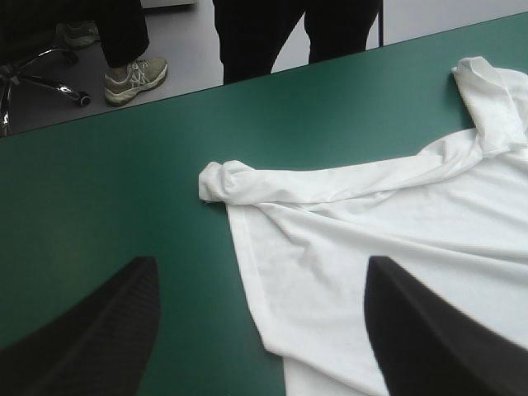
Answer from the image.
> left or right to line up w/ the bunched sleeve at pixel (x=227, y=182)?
left
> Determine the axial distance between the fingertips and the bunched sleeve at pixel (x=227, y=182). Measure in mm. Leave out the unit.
386
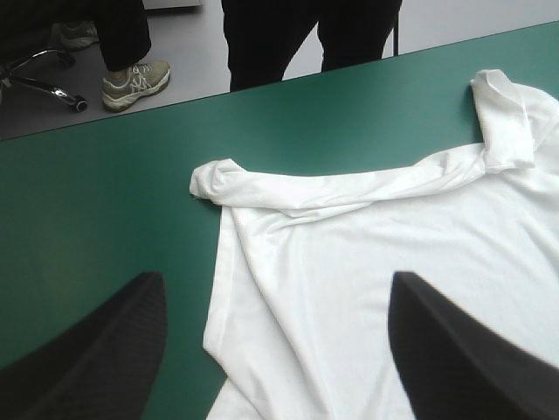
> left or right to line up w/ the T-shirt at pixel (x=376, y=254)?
right
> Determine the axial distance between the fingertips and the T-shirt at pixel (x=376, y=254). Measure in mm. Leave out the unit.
342
